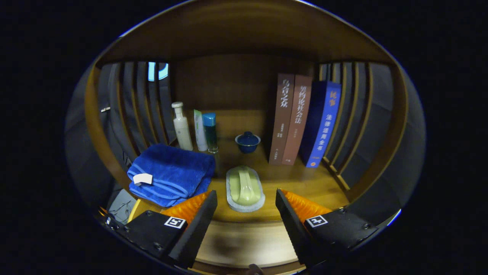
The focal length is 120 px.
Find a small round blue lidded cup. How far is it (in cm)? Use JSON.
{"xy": [248, 142], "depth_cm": 35.6}
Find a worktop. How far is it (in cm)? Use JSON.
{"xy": [305, 183], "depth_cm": 26.6}
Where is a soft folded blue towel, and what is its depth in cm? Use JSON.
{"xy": [171, 173], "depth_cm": 21.1}
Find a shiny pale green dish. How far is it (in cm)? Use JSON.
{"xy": [244, 186], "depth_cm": 20.9}
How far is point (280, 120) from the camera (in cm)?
26.8
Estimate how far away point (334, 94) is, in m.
0.207
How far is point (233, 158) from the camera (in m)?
0.361
